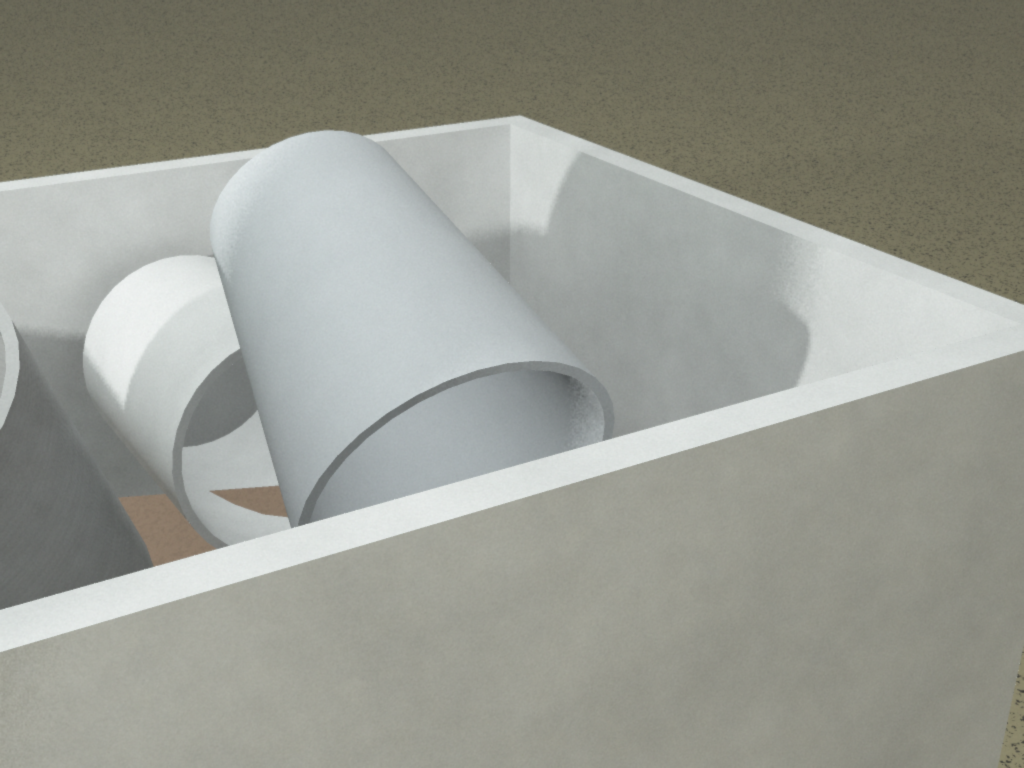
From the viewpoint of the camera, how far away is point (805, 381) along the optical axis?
0.42m

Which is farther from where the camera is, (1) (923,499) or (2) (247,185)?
(2) (247,185)

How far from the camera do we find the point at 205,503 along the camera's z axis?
1.450 ft

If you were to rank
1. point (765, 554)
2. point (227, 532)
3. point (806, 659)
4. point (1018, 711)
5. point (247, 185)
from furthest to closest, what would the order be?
point (1018, 711)
point (227, 532)
point (247, 185)
point (806, 659)
point (765, 554)

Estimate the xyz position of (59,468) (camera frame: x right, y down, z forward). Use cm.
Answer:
(-10.7, 2.0, 29.2)

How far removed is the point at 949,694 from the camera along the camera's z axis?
36.4 cm

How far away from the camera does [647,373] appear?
0.50m

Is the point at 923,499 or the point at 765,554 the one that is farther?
the point at 923,499

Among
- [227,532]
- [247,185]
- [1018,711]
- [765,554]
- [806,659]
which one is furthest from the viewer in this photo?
[1018,711]

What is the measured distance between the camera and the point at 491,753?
273mm

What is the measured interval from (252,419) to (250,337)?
188mm

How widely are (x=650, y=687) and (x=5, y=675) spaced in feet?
0.48

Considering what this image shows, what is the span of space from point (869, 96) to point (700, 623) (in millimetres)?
1508

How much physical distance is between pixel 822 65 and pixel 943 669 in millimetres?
1653

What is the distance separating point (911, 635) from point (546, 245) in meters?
0.26

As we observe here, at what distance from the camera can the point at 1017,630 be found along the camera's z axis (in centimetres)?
37.0

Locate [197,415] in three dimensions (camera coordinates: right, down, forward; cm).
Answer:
(-12.8, 1.3, 50.2)

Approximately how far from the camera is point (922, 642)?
0.35 meters

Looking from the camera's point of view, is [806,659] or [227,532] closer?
[806,659]

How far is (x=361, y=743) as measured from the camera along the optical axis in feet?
0.83

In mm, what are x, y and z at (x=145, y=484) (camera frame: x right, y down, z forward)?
(-156, 43, 525)

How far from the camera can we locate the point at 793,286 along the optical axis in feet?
1.35
